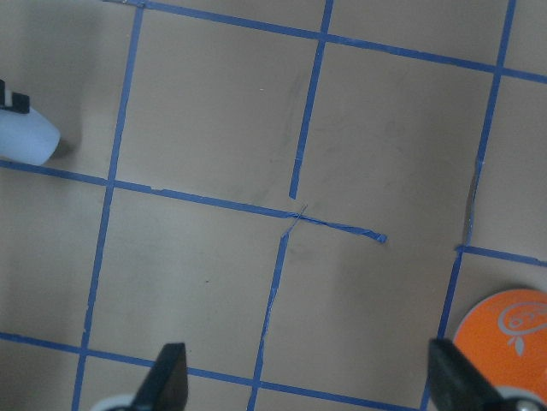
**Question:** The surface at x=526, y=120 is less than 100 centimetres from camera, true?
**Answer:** Yes

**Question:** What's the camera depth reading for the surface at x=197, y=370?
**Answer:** ~55.5 centimetres

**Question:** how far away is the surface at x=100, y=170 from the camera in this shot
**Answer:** ~53.5 centimetres

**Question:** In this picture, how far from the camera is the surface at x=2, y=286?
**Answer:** ~54.8 centimetres

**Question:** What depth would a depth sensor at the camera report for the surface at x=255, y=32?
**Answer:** ~51.9 centimetres

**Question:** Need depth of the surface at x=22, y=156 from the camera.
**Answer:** ~46.5 centimetres

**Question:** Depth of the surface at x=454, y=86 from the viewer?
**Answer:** ~52.2 centimetres

